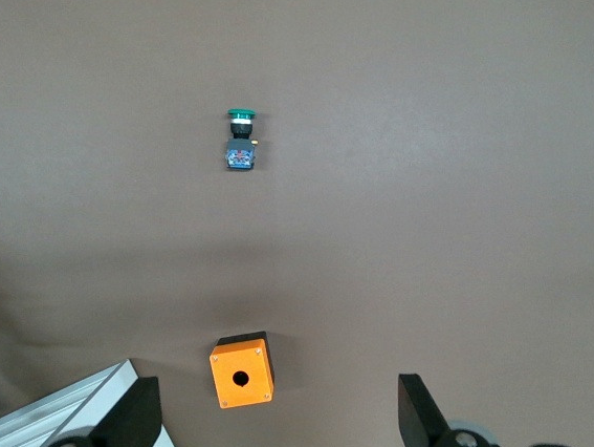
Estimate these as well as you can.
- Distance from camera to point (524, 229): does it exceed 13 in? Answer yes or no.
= yes
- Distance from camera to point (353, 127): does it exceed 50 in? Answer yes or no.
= no
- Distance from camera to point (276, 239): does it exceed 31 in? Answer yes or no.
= no
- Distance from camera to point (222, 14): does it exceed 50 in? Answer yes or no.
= no
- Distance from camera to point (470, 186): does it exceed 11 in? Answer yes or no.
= yes
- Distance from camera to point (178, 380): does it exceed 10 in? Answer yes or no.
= yes
